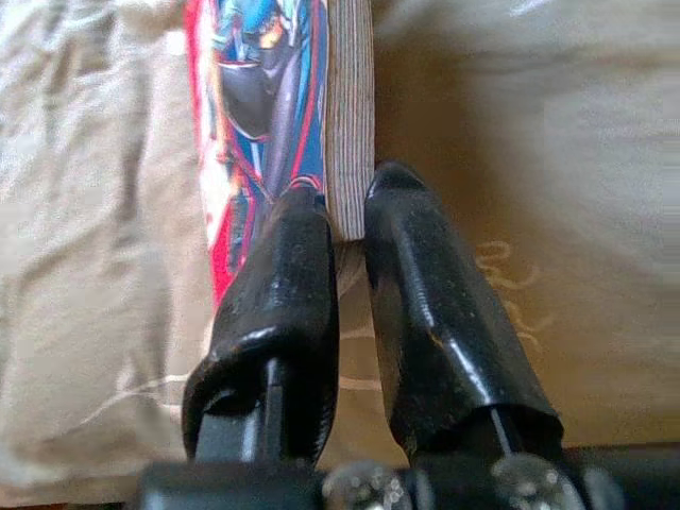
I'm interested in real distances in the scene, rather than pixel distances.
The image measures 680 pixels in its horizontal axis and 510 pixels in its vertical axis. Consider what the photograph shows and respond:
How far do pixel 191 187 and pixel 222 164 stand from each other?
0.042 metres

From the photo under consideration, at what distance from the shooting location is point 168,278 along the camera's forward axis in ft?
0.765

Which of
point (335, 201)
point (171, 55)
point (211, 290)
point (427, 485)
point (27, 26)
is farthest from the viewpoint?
point (27, 26)

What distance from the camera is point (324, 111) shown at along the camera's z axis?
9.5 centimetres

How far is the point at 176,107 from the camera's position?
0.245 metres

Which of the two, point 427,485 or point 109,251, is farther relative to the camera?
point 109,251

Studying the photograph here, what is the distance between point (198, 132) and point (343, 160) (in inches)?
6.51

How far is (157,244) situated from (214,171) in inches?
2.37

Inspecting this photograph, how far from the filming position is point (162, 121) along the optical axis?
0.820 ft

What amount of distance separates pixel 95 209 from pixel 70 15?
15.7 cm

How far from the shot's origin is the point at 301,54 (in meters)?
0.107

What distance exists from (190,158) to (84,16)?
166 millimetres

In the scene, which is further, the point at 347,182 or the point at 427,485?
the point at 347,182

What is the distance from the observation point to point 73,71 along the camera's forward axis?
29.6 centimetres

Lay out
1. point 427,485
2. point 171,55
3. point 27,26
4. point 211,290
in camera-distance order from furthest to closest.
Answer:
point 27,26, point 171,55, point 211,290, point 427,485

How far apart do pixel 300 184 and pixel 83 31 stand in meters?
0.294

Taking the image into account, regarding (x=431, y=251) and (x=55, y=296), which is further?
(x=55, y=296)

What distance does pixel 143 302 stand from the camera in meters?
0.239

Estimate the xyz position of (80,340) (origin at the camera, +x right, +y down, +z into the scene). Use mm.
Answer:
(-153, 53, 255)

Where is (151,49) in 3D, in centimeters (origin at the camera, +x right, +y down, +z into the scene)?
(-11.4, -12.5, 26.4)

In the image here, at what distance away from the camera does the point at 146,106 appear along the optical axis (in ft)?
0.848

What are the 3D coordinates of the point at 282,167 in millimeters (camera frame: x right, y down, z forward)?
(-15, -23, 116)

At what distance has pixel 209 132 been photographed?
8.45 inches
